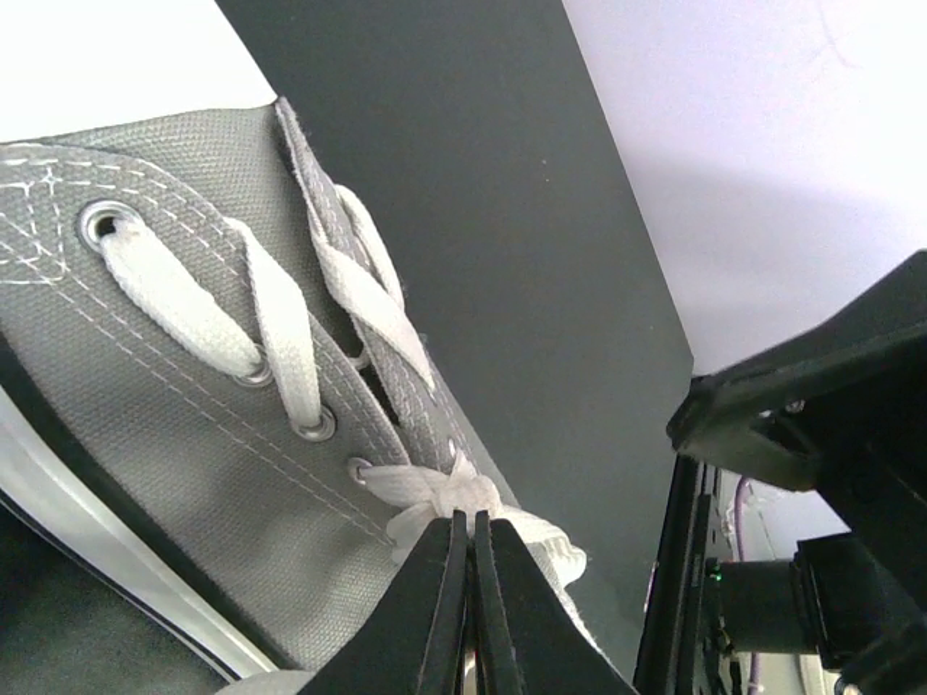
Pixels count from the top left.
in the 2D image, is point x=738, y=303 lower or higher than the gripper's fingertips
Higher
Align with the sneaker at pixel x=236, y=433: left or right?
Left
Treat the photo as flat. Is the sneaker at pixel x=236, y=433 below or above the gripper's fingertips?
Above
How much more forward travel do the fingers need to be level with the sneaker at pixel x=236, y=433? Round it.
0.02m
